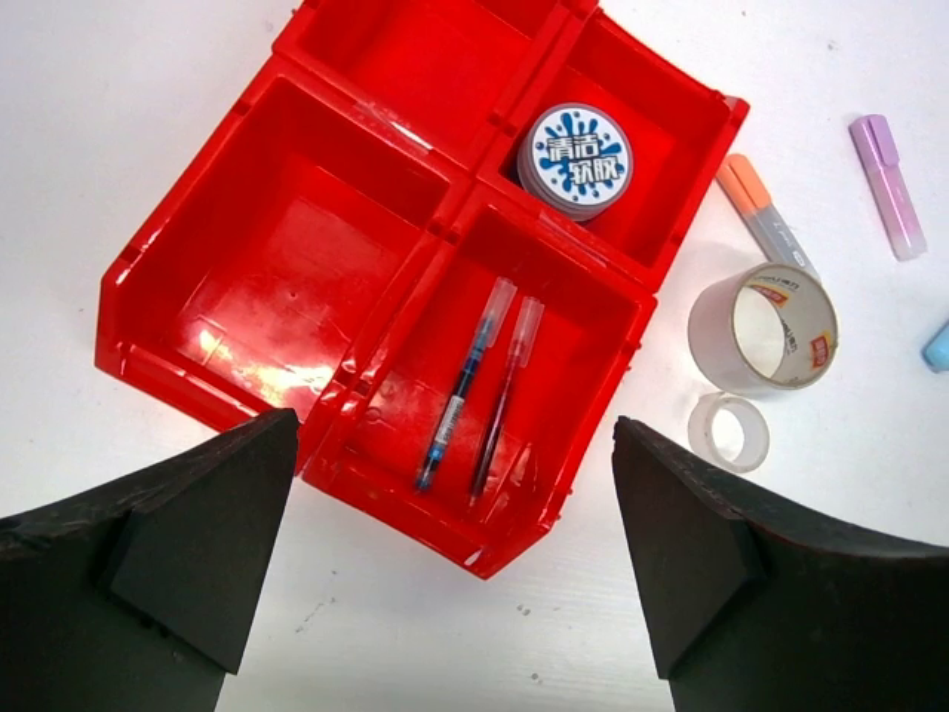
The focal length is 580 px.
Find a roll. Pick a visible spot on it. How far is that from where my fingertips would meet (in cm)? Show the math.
Where the fingertips would meet: at (450, 426), depth ≈ 14.9 cm
Roll: at (576, 159), depth ≈ 32.3 cm
Forward = object depth − fingertip depth = 32.3 − 14.9 = 17.4 cm
Right of the fingertips ≈ 6.2 cm
Down from the fingertips ≈ -12.9 cm
Distance = √(forward² + right² + down²) = √(17.4² + 6.2² + (-12.9)²) = 22.5 cm
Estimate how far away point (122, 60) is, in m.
0.347
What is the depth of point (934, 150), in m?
0.479
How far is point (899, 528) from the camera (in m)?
0.426
